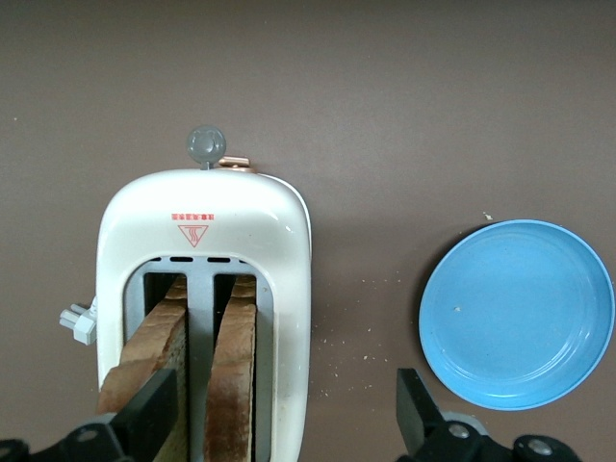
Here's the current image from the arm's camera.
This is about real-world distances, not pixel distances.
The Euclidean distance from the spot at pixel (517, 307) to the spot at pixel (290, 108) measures 311 mm.
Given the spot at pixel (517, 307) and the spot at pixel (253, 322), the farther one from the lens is the spot at pixel (517, 307).
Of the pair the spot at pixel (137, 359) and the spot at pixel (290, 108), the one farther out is the spot at pixel (290, 108).
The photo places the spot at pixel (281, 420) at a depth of 228 mm.
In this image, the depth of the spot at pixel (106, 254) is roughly 212 mm.
